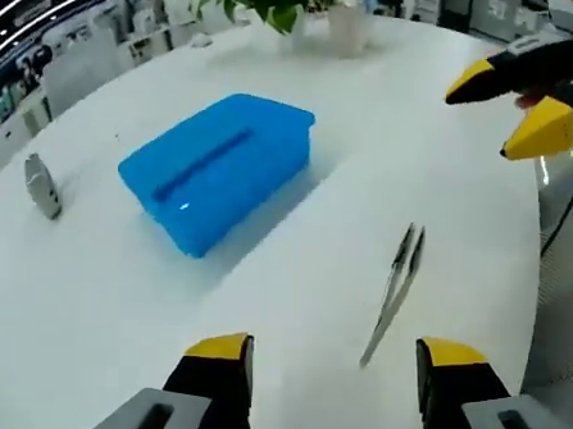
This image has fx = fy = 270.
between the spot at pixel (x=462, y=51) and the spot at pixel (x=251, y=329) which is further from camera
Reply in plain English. The farther one is the spot at pixel (x=462, y=51).
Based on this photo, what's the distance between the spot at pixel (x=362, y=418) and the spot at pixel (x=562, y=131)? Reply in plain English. roughly 20.2 cm
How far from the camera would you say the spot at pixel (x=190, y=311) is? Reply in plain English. Its depth is about 18.4 cm.
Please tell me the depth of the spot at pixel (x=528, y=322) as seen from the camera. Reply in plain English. Maybe 13.3 cm.
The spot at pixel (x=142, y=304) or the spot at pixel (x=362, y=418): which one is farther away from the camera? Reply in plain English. The more distant is the spot at pixel (x=142, y=304).
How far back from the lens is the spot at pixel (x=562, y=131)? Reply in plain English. 8.2 cm or so.
